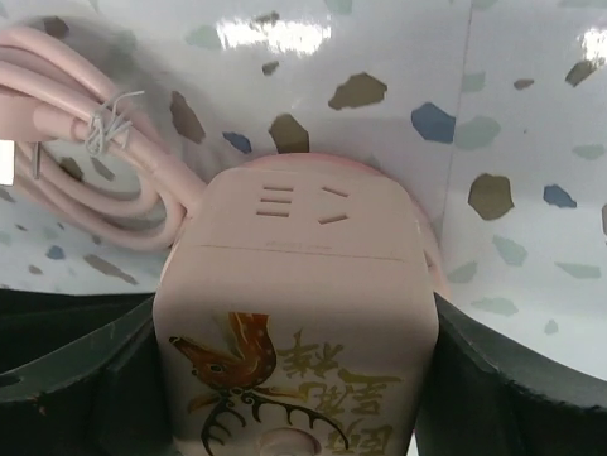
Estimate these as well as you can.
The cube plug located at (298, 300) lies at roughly 9.4 cm from the camera.
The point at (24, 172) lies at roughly 20.5 cm from the camera.
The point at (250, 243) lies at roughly 10.6 cm from the camera.
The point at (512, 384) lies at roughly 7.2 cm from the camera.
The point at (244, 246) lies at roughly 10.4 cm from the camera.
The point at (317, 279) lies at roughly 9.7 cm from the camera.
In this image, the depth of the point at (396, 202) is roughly 12.3 cm.
